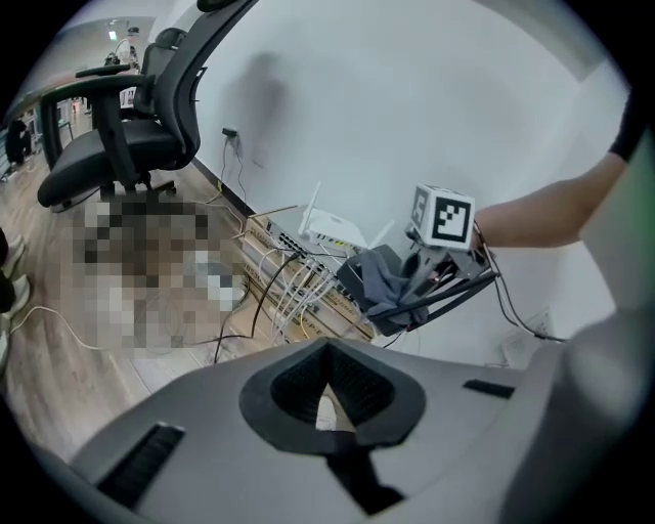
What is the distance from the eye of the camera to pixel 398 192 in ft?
1.408

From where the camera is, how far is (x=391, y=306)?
24.9 centimetres

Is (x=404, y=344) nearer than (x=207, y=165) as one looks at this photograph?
Yes

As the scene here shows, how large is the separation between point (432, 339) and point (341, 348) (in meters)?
0.619

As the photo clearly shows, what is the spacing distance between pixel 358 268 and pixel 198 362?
0.579 m

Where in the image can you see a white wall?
(409,93)

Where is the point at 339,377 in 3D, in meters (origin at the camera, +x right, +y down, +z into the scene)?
(0.008, 0.078, 0.089)

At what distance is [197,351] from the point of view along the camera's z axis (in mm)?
379

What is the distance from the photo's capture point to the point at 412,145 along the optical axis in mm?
345

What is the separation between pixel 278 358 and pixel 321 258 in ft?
0.934

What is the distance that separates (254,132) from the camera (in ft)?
1.833

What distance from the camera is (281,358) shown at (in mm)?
75

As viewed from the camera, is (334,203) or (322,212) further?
(334,203)

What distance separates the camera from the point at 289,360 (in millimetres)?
73

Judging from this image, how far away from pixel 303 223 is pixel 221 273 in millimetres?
324

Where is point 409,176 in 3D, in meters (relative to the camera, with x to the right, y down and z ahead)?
(0.246, -0.251, 0.391)

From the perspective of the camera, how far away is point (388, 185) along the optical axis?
0.434 metres

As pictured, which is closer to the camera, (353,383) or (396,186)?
(353,383)
